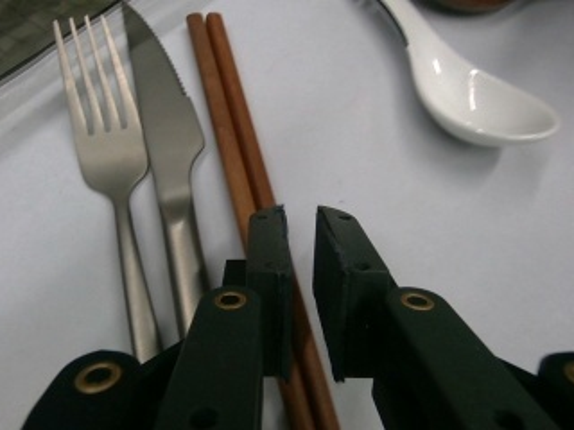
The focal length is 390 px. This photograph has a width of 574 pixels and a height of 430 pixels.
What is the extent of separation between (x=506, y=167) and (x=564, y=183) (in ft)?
0.073

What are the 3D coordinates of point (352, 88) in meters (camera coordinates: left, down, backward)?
(-0.028, -0.054, -0.169)

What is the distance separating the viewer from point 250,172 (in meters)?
0.138

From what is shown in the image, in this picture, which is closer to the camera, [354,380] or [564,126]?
[354,380]

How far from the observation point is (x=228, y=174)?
0.136m

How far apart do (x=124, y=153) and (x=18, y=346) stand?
69 mm

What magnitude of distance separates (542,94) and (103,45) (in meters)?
0.197

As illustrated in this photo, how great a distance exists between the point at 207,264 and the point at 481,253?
93 millimetres

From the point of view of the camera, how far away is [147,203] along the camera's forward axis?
129 mm

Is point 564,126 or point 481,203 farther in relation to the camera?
point 564,126

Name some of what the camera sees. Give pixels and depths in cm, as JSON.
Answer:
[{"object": "fork", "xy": [104, 135], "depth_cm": 13.8}, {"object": "knife", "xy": [167, 135], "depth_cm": 14.2}]

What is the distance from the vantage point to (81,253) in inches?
4.68

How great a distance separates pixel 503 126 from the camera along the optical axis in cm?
14.5

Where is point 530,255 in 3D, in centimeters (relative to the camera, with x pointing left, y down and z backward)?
(-8.4, 1.4, -13.8)

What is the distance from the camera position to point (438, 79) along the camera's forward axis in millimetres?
160

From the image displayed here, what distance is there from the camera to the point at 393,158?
153 millimetres

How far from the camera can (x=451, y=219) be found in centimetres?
14.2
